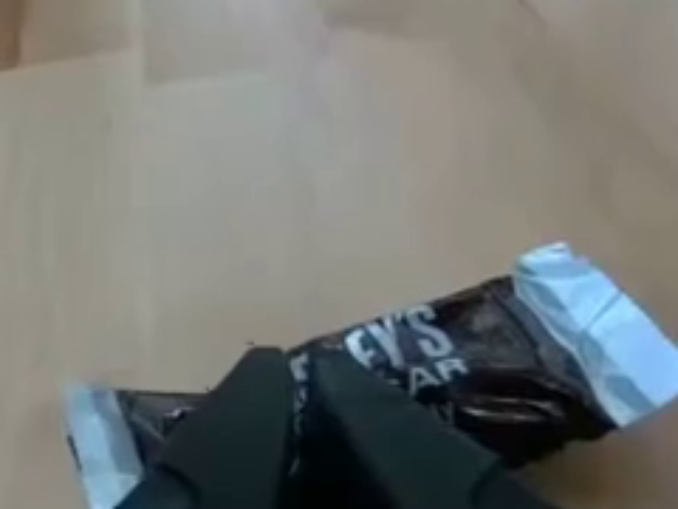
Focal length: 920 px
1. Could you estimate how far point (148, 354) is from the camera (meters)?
0.117 meters
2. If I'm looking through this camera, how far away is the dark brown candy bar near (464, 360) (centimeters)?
10.9 centimeters
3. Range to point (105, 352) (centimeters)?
11.8 centimeters
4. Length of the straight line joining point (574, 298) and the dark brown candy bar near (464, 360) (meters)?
0.016 meters
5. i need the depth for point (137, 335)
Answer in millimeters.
120 millimeters
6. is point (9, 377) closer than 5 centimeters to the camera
nope
